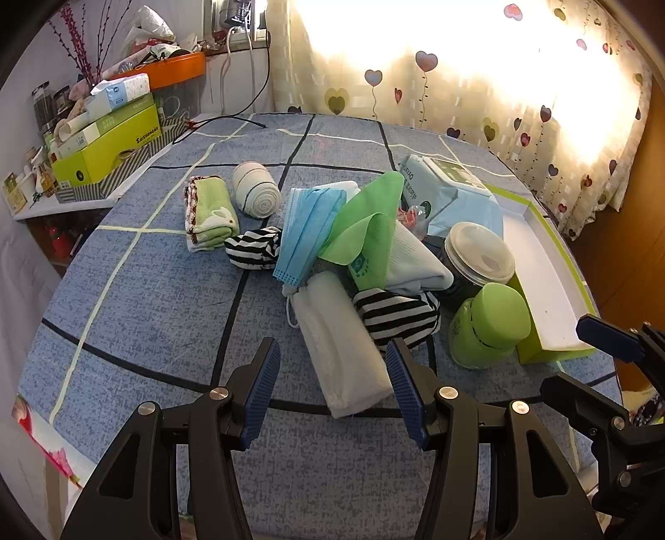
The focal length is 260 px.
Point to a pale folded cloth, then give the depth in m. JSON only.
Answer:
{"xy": [411, 261], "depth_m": 0.187}

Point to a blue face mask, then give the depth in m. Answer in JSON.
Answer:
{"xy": [307, 228], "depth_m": 0.192}

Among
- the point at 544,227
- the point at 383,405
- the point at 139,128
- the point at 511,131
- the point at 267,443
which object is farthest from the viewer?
the point at 511,131

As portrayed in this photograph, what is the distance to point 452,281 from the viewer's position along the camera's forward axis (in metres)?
0.191

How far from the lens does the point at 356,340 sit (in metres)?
0.165

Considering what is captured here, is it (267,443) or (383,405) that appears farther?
(383,405)

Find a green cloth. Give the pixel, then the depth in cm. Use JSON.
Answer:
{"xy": [365, 236], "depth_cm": 17.4}

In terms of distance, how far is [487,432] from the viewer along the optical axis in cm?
6.0

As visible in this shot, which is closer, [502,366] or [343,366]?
[343,366]

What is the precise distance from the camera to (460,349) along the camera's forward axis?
0.580ft

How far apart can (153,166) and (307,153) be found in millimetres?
283

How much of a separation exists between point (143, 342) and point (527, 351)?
1.126ft

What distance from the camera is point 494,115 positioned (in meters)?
0.528

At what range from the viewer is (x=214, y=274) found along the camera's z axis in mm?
221

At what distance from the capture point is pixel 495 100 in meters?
0.491

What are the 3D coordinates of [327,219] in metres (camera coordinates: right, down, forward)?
(-0.002, -0.045, 0.189)

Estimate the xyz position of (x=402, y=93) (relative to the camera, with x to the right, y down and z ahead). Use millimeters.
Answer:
(201, -518, 556)

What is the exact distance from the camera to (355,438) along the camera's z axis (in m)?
0.147

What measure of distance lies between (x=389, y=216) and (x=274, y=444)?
6.71 inches

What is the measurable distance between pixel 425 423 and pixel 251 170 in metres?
0.284

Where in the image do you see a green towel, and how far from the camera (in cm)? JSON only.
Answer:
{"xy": [209, 207], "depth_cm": 23.8}

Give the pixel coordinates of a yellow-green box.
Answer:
(108, 146)

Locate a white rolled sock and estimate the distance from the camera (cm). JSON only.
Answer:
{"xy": [255, 190], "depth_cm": 24.3}
